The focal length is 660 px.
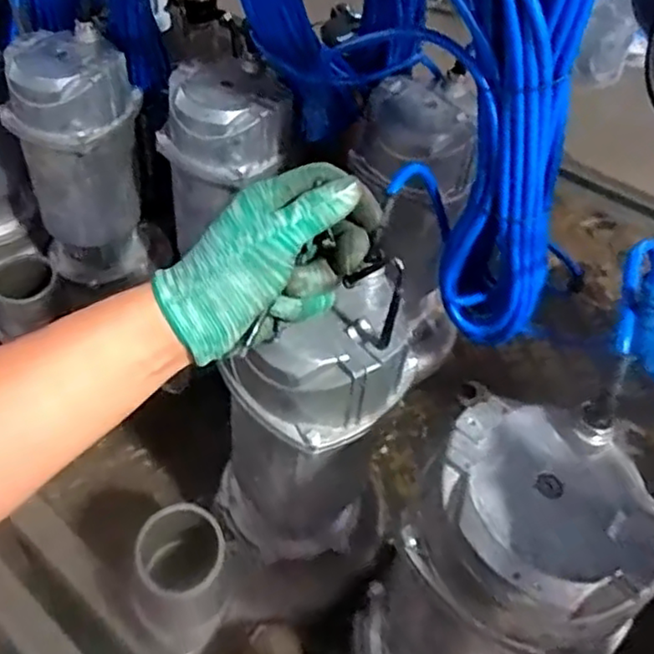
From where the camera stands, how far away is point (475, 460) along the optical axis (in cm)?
39.9

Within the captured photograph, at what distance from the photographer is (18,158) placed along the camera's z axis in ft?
2.539

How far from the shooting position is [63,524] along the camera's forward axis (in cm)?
74.4

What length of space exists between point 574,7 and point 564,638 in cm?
34.6

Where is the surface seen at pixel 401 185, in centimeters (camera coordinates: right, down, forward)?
(4.9, -10.1, 44.6)

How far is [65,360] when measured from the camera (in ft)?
1.184

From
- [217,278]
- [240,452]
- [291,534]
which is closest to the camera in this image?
[217,278]

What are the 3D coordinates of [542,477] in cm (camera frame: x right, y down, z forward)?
(11.7, 7.7, 39.9)

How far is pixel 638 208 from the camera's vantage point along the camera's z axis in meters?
1.144

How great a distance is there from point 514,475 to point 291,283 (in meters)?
0.164

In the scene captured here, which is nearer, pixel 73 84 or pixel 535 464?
pixel 535 464

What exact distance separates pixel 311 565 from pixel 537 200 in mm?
410

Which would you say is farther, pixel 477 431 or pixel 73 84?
pixel 73 84

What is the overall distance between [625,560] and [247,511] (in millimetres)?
375

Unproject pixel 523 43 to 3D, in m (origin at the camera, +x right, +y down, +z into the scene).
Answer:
(0.118, -0.175, 0.384)

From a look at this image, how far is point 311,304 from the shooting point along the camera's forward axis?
1.352ft

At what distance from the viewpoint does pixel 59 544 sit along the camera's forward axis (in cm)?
73.5

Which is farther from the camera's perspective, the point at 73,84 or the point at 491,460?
the point at 73,84

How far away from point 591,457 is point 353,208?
0.196 metres

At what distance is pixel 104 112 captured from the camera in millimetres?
659

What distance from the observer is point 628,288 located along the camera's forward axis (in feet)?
1.289

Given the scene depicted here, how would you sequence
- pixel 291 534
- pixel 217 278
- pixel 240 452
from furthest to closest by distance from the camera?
pixel 291 534, pixel 240 452, pixel 217 278

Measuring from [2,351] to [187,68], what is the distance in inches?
14.47
